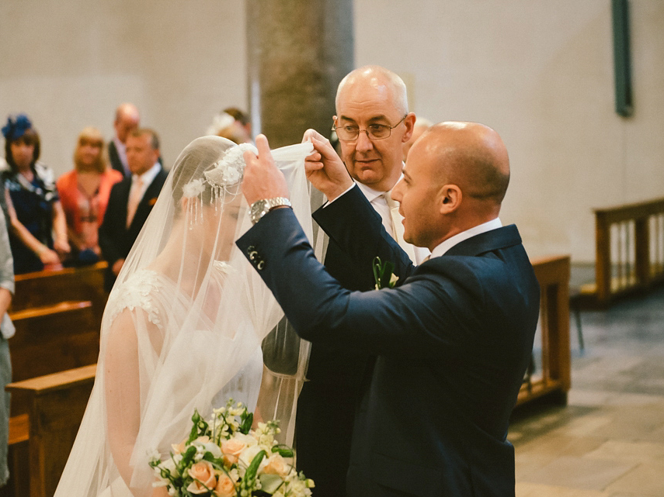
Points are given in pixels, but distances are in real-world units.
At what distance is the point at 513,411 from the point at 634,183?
6.95 meters

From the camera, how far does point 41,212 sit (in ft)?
19.5

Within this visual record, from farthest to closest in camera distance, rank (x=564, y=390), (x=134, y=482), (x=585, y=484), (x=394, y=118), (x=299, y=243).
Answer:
(x=564, y=390), (x=585, y=484), (x=394, y=118), (x=134, y=482), (x=299, y=243)

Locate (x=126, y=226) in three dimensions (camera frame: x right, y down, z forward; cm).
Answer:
(-145, -16, 542)

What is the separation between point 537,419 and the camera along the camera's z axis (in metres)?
5.20

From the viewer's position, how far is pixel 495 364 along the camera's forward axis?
1.53 metres

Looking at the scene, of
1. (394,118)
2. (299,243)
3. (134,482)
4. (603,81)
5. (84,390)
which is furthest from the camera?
(603,81)

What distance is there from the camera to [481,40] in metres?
11.5

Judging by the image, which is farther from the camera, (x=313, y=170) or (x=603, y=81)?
(x=603, y=81)

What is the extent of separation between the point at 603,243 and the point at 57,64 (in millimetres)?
9622

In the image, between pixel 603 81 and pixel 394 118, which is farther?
pixel 603 81

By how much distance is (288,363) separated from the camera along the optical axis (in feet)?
6.89

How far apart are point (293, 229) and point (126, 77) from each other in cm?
1253

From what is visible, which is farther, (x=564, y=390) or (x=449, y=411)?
(x=564, y=390)

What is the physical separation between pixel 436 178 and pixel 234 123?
417 centimetres

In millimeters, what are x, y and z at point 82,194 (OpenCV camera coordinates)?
(-2192, -478, 6747)

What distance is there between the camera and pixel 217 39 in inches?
507

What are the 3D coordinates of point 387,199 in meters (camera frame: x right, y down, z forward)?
(0.18, -0.16, 2.54)

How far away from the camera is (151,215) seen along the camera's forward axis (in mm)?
2139

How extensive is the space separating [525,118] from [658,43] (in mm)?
2043

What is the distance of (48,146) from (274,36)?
8.92 m

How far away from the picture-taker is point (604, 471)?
418 centimetres

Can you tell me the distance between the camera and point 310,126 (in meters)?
5.58
